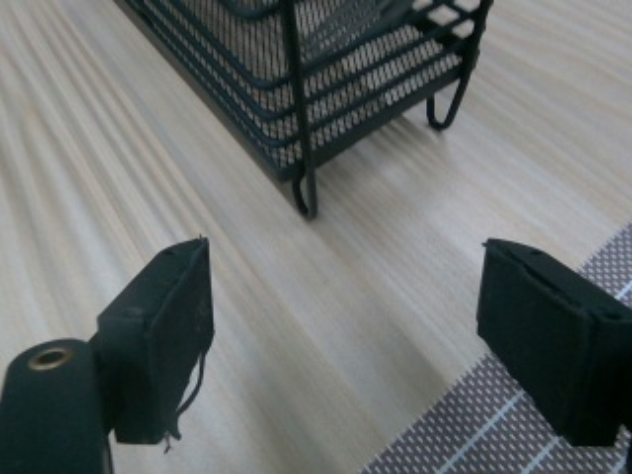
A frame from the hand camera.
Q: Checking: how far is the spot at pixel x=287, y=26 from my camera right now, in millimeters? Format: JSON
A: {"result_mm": 84}
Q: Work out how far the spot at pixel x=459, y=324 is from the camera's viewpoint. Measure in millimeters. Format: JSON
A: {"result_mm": 128}
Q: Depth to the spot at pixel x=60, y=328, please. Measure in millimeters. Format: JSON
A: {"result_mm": 134}
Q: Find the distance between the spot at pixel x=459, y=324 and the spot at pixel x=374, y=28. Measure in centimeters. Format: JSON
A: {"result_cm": 8.5}
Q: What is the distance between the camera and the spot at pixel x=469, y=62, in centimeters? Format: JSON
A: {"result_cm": 13.6}
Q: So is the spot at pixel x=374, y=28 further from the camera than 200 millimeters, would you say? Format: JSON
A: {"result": false}
